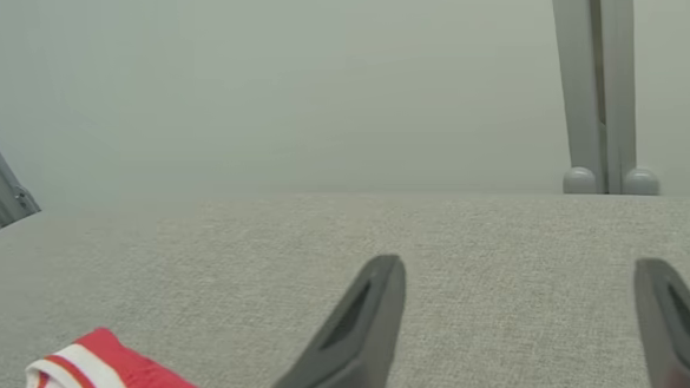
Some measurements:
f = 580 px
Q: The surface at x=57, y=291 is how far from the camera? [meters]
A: 0.456 meters
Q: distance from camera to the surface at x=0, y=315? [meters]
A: 0.449 meters
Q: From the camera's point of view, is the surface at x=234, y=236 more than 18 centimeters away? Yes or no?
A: yes
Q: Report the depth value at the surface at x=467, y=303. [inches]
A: 11.6 inches
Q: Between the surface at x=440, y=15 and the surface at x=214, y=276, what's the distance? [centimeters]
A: 38.1 centimeters
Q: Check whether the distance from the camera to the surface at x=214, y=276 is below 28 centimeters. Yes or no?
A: no
